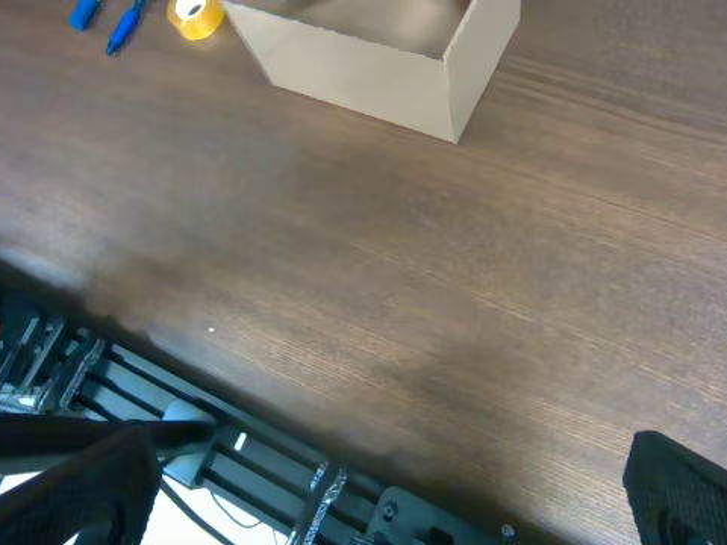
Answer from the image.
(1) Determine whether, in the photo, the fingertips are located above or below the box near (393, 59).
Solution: below
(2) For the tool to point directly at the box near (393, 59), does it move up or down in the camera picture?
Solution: up
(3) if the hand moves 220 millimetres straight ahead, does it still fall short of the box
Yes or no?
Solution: yes
